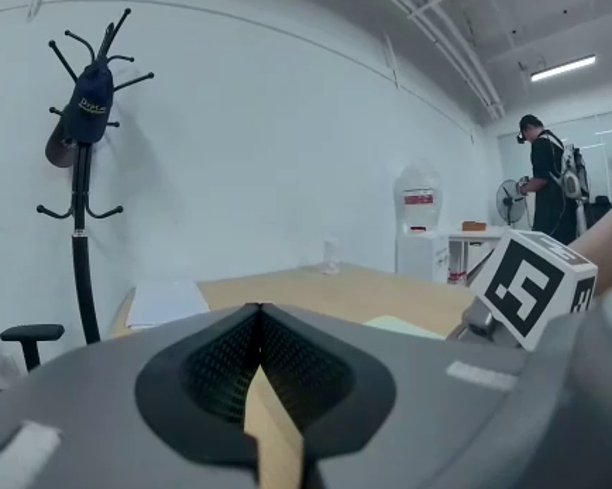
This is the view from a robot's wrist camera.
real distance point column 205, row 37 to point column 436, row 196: 164 centimeters
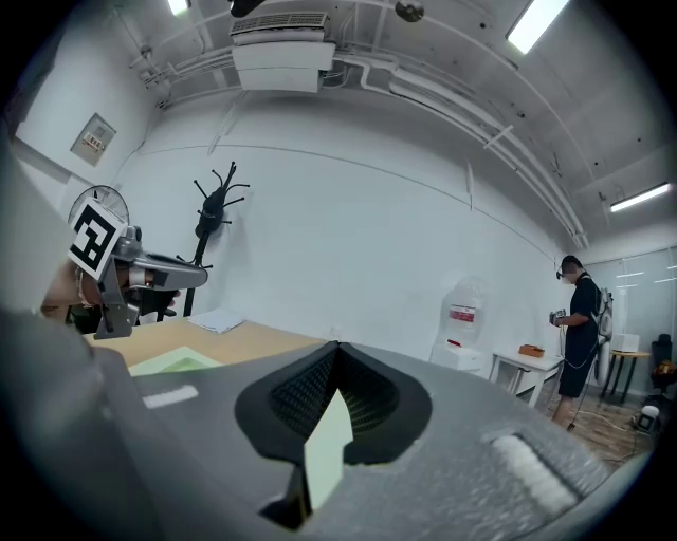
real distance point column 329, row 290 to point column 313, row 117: 162 centimeters
